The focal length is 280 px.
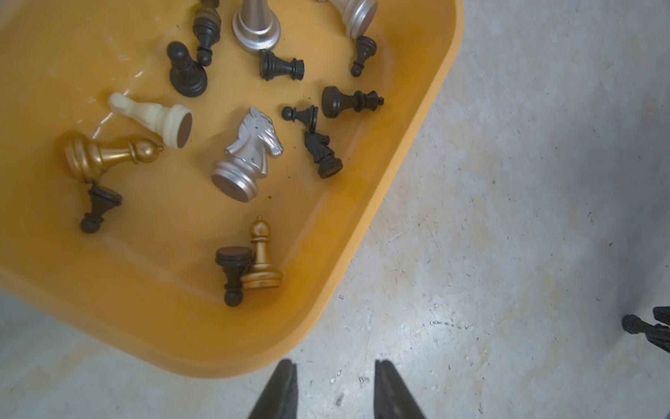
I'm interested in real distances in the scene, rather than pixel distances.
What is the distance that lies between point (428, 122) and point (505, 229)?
4.21 inches

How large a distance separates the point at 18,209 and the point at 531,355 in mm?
350

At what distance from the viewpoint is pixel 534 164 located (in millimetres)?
261

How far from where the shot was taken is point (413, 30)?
7.55 inches

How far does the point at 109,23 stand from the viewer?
0.135 metres

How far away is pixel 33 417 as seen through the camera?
145mm

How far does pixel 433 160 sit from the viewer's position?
0.229 metres

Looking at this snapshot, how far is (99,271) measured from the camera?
138mm

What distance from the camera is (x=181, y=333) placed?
0.427 feet

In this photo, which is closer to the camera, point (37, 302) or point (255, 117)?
point (37, 302)

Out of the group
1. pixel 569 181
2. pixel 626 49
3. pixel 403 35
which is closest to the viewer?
pixel 403 35

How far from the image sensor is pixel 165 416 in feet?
0.536

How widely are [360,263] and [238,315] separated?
87mm

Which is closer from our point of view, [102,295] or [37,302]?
[37,302]

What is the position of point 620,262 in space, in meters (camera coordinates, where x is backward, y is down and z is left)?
(-0.287, 0.047, -0.276)

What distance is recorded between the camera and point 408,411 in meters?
0.071

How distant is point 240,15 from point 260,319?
0.556 feet

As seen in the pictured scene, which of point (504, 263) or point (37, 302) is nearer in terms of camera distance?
point (37, 302)

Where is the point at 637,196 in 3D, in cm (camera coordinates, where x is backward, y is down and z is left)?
(-30.0, -1.3, -30.6)

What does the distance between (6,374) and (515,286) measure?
0.338 m

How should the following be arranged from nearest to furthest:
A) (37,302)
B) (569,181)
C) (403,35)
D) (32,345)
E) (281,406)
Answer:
(281,406) → (37,302) → (32,345) → (403,35) → (569,181)

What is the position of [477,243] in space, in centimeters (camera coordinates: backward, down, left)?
(-23.7, 2.5, -11.6)

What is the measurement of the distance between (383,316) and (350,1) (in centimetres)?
20.6
